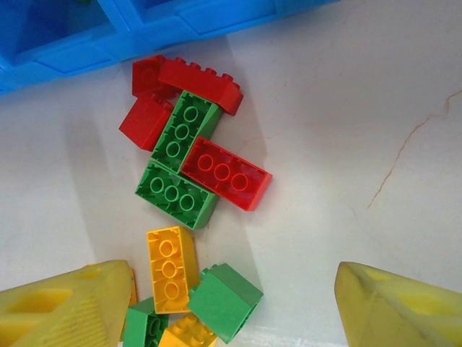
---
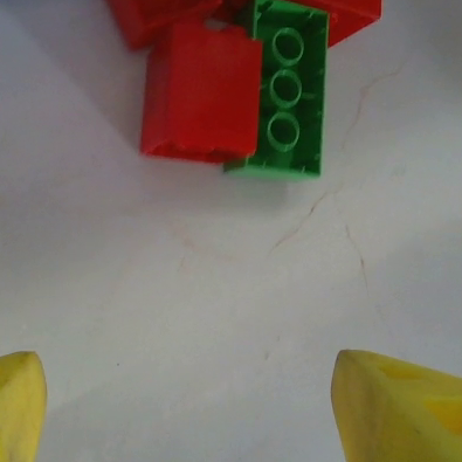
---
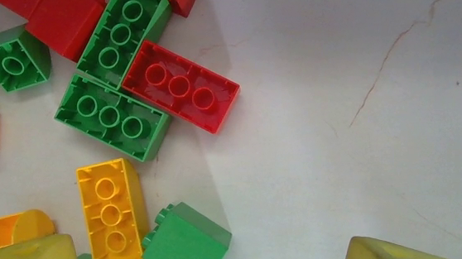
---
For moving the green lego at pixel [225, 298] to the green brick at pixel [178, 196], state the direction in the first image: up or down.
up
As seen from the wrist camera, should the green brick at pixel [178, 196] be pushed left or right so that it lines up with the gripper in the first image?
right
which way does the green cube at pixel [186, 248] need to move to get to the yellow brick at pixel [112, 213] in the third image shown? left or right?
left
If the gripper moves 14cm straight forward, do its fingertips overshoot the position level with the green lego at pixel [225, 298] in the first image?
yes
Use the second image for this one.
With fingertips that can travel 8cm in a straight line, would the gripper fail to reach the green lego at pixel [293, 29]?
yes
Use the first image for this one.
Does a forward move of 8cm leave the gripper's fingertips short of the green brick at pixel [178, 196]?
yes
